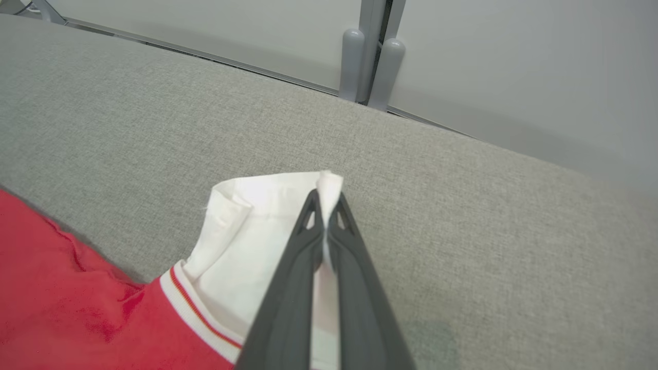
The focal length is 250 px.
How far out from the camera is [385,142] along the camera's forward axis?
0.20 m

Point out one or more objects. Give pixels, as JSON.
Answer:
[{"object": "white cloth", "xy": [329, 188]}]

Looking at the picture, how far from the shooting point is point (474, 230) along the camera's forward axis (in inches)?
6.61

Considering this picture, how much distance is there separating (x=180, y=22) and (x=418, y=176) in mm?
632

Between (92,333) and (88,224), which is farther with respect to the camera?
(88,224)

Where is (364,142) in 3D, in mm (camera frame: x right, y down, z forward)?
(29, -31, 200)

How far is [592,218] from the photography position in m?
0.18

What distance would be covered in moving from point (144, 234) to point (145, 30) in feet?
2.27

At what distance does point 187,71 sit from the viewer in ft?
0.77

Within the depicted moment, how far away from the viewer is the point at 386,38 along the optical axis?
40.6 centimetres

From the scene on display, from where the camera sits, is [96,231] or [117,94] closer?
[96,231]

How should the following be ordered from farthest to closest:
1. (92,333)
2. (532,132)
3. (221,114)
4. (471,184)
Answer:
(532,132) > (221,114) > (471,184) > (92,333)

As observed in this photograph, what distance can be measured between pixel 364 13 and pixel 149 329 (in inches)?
17.61

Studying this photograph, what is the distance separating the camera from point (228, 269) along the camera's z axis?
138mm

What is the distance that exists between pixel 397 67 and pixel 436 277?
387 mm

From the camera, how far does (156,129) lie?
19.8 centimetres

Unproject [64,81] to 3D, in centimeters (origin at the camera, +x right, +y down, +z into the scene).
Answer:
(-24.7, -9.4, 22.4)

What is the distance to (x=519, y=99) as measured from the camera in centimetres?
40.2
